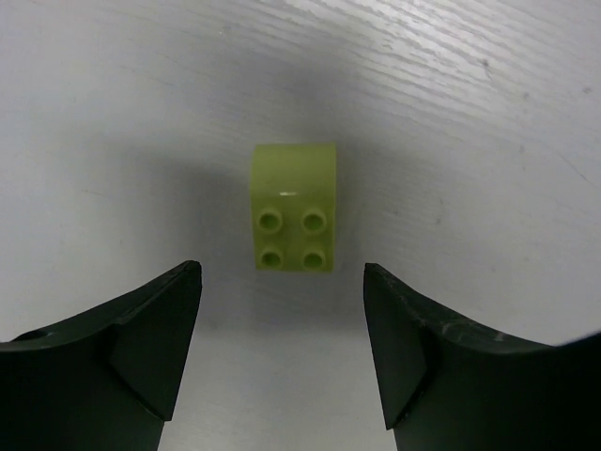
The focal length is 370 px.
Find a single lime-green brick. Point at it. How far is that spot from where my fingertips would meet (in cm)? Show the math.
Where the fingertips would meet: at (280, 270), depth ~ 14.9 cm
Single lime-green brick: at (293, 209), depth ~ 13.4 cm
Ahead = object depth - fingertip depth = 13.4 - 14.9 = -1.5 cm
Right of the fingertips ~ 0.5 cm
Down from the fingertips ~ -2.4 cm
Straight-line distance = sqrt(ahead**2 + right**2 + down**2) = sqrt((-1.5)**2 + 0.5**2 + (-2.4)**2) = 2.9 cm
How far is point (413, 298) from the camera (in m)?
0.102
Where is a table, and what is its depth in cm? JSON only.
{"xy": [470, 113], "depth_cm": 13.3}
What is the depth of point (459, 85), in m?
0.130
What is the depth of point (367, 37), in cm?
12.6
